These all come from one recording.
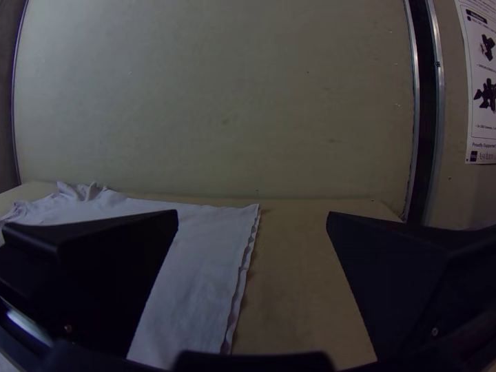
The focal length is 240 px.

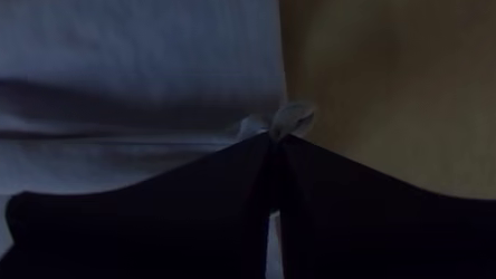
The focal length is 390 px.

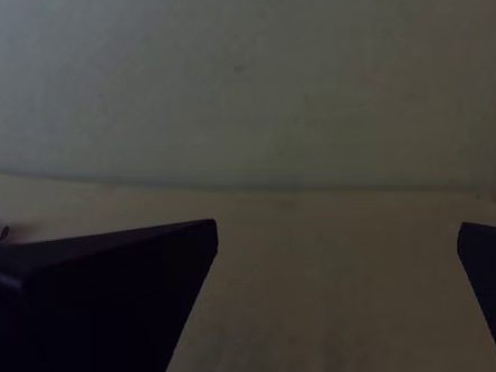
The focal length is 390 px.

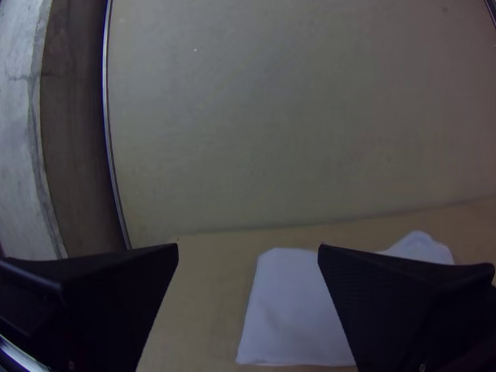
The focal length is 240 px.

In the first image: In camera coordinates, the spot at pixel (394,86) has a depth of 18.5 inches.
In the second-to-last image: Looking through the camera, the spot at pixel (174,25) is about 21.5 inches away.
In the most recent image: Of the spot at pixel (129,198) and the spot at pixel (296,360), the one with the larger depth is the spot at pixel (129,198).
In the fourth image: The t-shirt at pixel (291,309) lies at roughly 10.6 inches from the camera.
